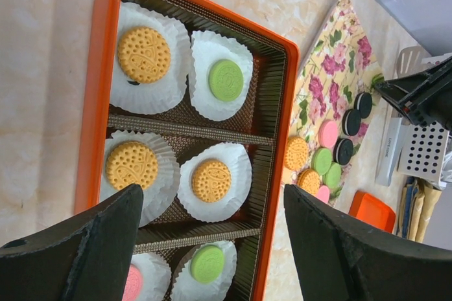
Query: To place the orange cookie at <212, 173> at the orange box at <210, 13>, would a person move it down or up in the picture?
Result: up
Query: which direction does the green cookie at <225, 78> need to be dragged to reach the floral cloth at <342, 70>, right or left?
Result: right
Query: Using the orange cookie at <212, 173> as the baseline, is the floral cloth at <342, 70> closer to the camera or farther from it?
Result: farther
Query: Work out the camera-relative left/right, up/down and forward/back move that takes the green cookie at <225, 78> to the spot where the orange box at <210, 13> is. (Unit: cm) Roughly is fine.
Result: left by 2, then up by 4, then back by 6
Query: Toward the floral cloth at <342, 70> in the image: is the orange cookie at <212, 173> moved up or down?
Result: up
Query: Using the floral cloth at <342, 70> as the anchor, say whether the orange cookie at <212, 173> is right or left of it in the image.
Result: left
